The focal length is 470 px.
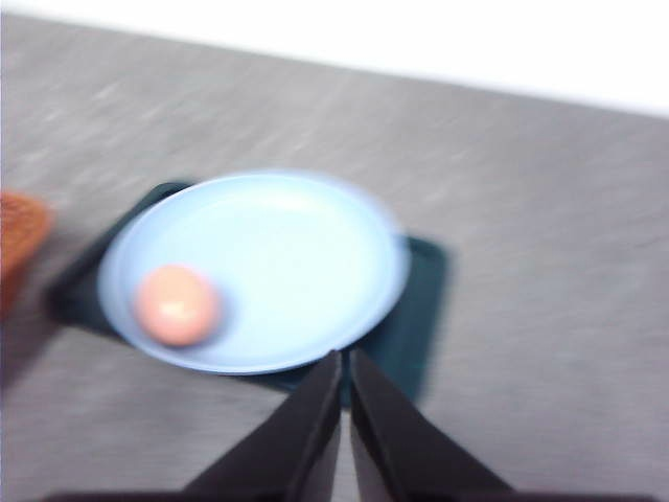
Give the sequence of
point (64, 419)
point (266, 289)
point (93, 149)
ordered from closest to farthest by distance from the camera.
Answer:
point (64, 419) → point (266, 289) → point (93, 149)

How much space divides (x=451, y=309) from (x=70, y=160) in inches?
14.88

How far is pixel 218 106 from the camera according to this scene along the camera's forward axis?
1.823 ft

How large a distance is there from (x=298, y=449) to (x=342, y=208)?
0.32 metres

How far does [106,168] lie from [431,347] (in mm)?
342

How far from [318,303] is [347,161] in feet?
0.67

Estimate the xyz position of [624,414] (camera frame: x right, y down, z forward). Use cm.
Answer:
(17.3, 10.1, 29.2)

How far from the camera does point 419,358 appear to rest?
0.30m

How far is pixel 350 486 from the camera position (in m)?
0.25

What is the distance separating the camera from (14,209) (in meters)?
0.31

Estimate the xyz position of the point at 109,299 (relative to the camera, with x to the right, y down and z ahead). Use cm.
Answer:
(-14.3, 3.0, 28.9)

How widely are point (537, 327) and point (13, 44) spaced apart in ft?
2.45

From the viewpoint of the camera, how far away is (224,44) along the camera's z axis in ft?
2.26

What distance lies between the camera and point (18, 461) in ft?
0.81

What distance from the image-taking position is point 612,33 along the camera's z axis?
1.849 ft

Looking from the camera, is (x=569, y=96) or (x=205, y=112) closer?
(x=205, y=112)

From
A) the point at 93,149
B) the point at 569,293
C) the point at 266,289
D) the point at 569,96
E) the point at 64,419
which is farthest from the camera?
the point at 569,96

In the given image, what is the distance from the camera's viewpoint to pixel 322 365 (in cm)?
11.2

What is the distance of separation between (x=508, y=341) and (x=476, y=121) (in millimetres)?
325

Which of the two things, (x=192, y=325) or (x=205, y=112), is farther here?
(x=205, y=112)

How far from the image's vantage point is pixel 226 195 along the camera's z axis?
390mm

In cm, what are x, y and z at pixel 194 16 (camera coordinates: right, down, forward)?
(-21.1, -33.1, 67.3)
